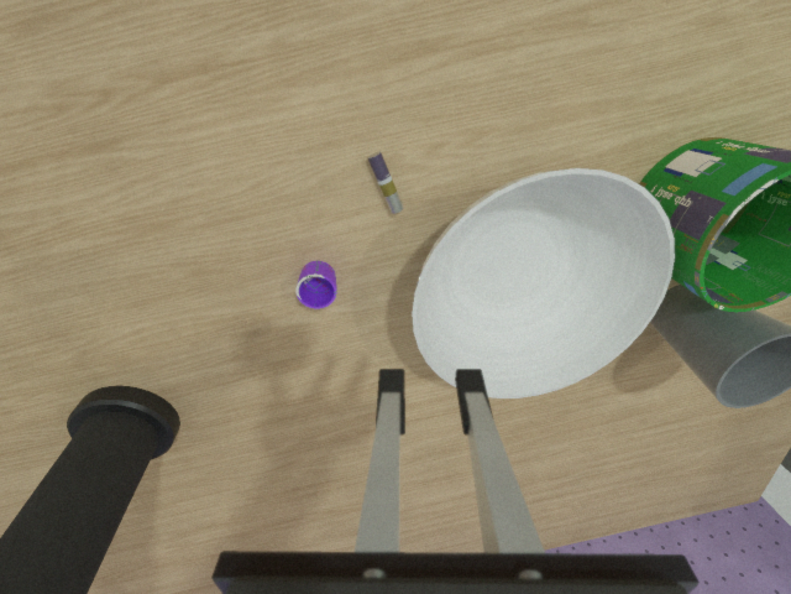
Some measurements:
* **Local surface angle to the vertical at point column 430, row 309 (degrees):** 34°
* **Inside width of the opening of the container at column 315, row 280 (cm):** 2.7 centimeters
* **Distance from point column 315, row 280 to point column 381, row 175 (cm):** 10.2 centimeters
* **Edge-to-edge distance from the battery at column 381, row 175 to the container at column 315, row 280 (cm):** 6.7 centimeters
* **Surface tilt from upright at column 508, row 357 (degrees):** 34°
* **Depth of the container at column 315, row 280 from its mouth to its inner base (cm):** 2.3 centimeters
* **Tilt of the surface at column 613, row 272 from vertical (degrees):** 35°
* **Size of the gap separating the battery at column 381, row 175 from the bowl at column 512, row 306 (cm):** 3.7 centimeters
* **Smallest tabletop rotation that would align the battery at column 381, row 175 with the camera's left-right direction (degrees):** 67°
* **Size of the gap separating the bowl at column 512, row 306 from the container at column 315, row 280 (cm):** 6.3 centimeters
